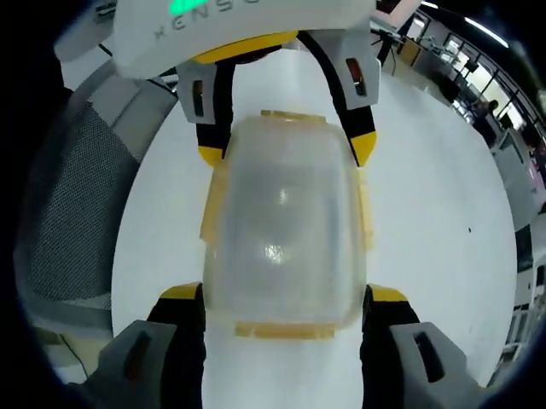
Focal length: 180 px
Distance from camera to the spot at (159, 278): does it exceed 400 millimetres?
No.
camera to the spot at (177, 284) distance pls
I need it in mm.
159 millimetres.
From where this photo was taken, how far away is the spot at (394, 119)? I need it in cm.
27.7 centimetres.
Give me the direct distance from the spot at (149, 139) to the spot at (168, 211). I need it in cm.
16.9 centimetres.
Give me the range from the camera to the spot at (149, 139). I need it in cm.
24.4 centimetres.
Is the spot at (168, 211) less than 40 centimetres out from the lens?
Yes.
